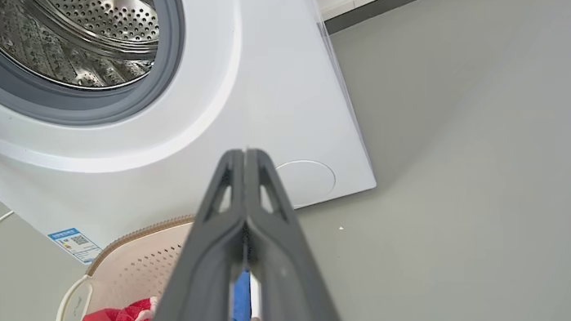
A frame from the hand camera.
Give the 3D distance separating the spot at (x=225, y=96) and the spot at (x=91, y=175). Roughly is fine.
As the crow flies, the spot at (x=225, y=96) to the spot at (x=91, y=175) is 27 centimetres.
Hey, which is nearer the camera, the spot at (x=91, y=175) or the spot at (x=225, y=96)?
Checking the spot at (x=91, y=175) against the spot at (x=225, y=96), the one with less depth is the spot at (x=225, y=96).
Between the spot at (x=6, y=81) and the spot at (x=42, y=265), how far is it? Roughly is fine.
The actual distance between the spot at (x=42, y=265) and the spot at (x=6, y=81) is close to 56 centimetres.
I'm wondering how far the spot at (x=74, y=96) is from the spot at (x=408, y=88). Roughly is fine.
The vector from the spot at (x=408, y=88) to the spot at (x=74, y=96) has a length of 64 centimetres.
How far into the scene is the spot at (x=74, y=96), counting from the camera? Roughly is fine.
The estimated depth of the spot at (x=74, y=96) from the camera is 59 centimetres.
